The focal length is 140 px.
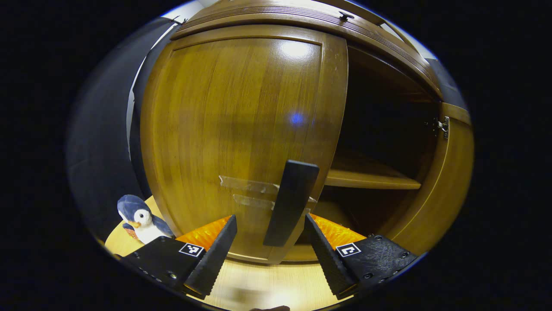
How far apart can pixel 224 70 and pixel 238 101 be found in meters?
0.047

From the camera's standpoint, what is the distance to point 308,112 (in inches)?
5.23

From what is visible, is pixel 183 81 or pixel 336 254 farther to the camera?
pixel 183 81

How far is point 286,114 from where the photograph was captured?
0.441 feet

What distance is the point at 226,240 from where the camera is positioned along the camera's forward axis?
3.81 inches

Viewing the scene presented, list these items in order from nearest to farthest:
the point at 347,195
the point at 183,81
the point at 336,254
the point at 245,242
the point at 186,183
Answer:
1. the point at 336,254
2. the point at 183,81
3. the point at 186,183
4. the point at 245,242
5. the point at 347,195

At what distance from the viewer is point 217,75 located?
119mm

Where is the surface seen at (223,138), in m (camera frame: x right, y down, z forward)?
(-0.057, -0.023, 0.145)

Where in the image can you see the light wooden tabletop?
(258, 285)

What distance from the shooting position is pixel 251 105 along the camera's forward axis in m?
0.132

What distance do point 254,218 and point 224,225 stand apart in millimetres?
78

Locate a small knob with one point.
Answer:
(346, 16)

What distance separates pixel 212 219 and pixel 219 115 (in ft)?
0.599

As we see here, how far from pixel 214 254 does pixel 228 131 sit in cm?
13.2

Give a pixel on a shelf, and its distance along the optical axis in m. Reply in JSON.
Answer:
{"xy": [371, 179], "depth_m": 0.166}

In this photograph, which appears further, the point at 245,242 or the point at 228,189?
the point at 245,242

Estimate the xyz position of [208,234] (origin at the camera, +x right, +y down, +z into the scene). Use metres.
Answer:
(-0.057, 0.075, 0.089)

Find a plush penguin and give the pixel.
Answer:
[138, 218]

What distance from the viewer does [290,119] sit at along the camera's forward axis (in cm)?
13.6

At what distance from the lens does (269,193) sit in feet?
0.543

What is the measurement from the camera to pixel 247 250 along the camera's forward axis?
0.732 ft
